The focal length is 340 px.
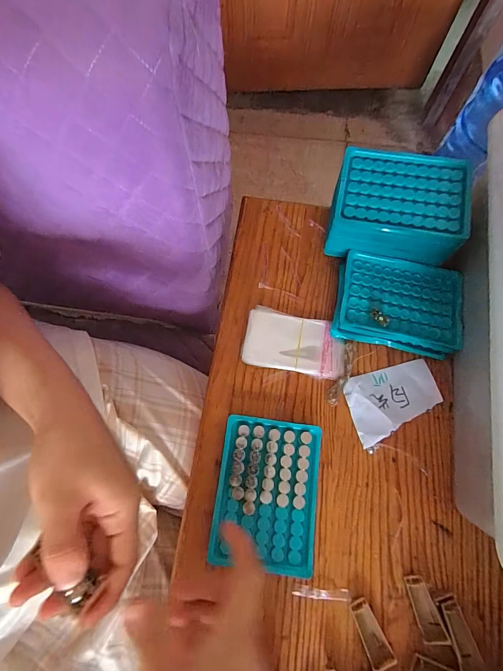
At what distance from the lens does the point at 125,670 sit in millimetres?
304

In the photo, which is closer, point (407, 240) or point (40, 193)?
point (40, 193)

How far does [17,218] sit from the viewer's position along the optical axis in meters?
0.326

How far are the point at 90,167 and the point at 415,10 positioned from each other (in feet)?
3.819

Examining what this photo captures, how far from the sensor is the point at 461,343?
0.356 m

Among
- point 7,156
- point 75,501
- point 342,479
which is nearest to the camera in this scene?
point 75,501

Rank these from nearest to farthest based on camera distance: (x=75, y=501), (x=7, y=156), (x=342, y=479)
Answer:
(x=75, y=501)
(x=7, y=156)
(x=342, y=479)

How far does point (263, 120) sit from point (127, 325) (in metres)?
0.996

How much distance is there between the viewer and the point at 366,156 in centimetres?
36.4

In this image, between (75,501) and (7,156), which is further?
(7,156)

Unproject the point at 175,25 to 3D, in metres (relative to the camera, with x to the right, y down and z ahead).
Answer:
(-0.049, -0.198, 0.216)

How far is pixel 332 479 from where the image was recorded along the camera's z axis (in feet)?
1.109

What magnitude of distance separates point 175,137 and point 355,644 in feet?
1.454

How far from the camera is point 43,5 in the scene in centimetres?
21.0

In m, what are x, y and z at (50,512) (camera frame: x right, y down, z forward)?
(-0.112, 0.099, 0.188)

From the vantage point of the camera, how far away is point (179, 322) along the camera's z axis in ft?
1.633

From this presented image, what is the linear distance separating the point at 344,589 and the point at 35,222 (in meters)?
0.451

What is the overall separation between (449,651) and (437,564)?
61mm

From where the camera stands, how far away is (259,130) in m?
1.140

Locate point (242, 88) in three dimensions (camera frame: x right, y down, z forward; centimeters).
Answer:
(-3.1, -87.9, 119.9)

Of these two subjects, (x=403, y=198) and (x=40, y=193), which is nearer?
(x=40, y=193)

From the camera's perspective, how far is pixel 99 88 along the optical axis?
218 millimetres

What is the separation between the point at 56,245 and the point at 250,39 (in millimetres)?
1106
